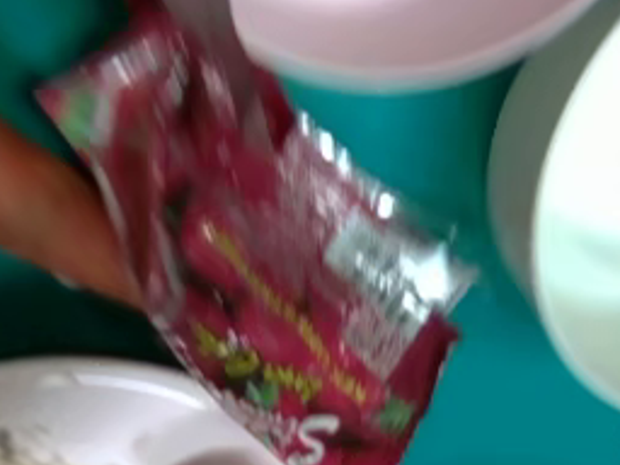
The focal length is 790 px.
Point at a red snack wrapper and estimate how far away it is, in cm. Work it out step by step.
Position in the image: (303, 289)
Edges: (69, 75), (425, 407)
Size in the image = sqrt((425 - 69)**2 + (407 - 75)**2) = 487 px
Actual size ~ 11.5 cm
Distance = focal length * actual size / size in the image = 790 * 11.5 / 487 = 18.7 cm
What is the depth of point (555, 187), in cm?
21.4
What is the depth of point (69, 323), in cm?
21.0
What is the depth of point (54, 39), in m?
0.185
